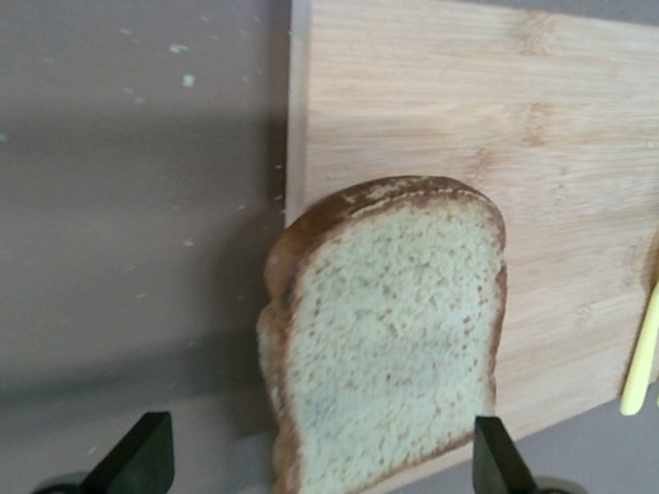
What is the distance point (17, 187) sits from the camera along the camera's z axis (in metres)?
0.158

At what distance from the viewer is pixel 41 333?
177 millimetres

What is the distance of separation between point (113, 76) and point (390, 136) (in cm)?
9.4

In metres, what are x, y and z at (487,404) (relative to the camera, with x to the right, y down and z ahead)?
(0.078, 0.078, 0.250)

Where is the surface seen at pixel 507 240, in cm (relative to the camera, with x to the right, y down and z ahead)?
(8.4, -0.3, 23.9)

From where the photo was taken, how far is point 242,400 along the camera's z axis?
22.5 cm

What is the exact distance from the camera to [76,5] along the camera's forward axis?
14.7 centimetres

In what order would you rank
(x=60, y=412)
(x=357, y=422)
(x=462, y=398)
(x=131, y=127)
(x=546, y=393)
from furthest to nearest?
(x=546, y=393)
(x=462, y=398)
(x=357, y=422)
(x=60, y=412)
(x=131, y=127)

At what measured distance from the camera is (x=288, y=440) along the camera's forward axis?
0.669 ft

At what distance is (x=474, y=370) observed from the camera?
0.236m

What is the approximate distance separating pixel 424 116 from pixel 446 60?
0.022m

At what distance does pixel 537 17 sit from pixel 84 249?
18.9cm

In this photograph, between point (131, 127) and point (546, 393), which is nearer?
point (131, 127)

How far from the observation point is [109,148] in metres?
0.165

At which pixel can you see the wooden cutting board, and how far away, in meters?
[531,119], 0.217 meters

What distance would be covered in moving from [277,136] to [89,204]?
2.59 inches

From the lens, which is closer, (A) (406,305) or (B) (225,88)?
(B) (225,88)

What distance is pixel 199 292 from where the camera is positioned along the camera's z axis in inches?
7.74
